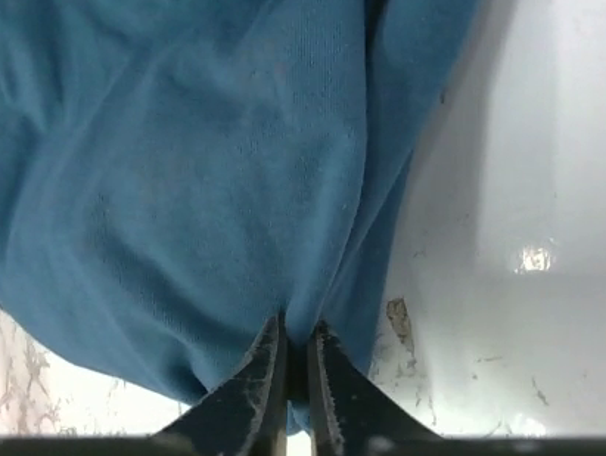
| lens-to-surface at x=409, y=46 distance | 13.6cm. |
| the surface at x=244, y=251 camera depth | 14.6cm. |
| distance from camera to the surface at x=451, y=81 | 14.5cm. |
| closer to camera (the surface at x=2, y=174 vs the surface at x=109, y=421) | The surface at x=2, y=174. |
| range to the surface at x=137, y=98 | 16.9cm. |
